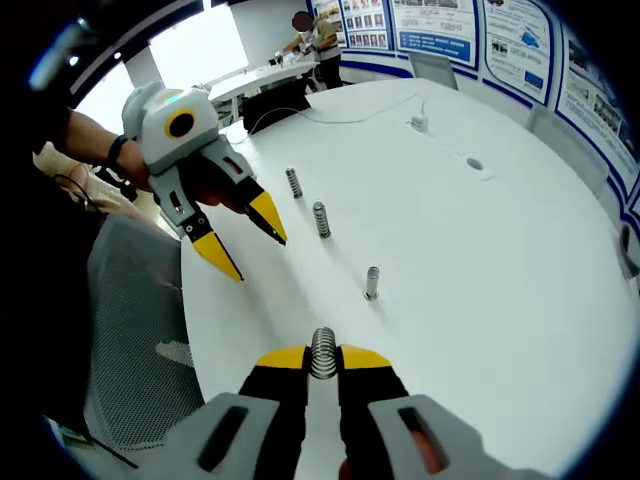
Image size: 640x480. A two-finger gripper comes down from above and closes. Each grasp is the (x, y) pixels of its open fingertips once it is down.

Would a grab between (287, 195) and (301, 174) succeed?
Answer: Yes

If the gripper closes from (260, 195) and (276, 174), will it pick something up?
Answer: No

